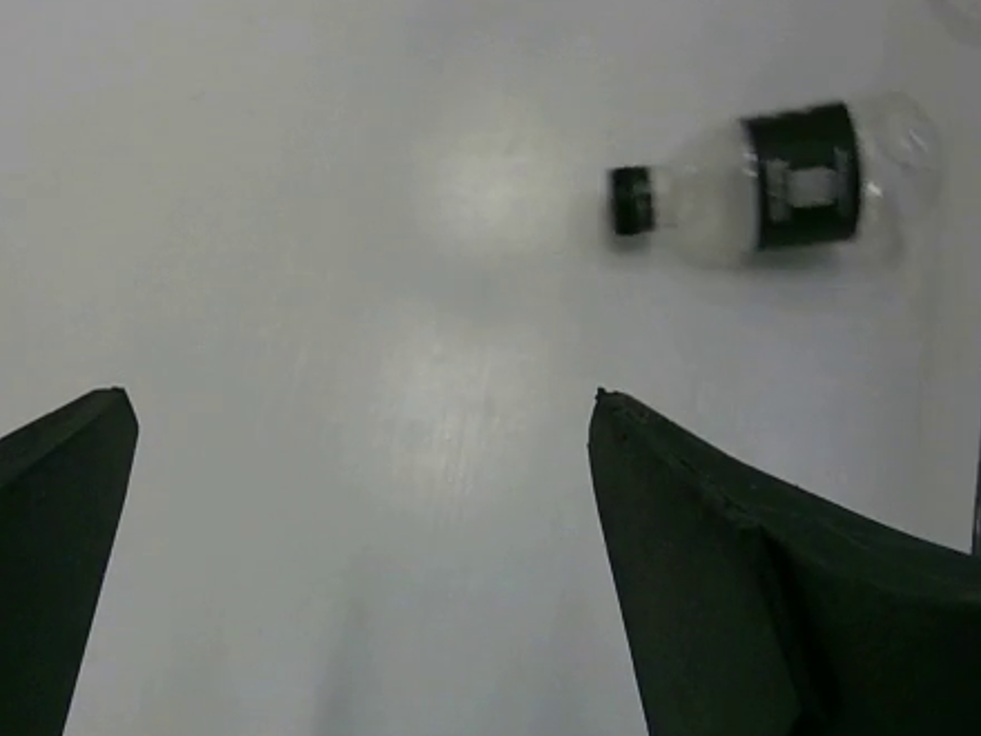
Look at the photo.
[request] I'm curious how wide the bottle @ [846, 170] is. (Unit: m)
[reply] 0.057
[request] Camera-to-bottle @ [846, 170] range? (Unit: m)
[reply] 0.356
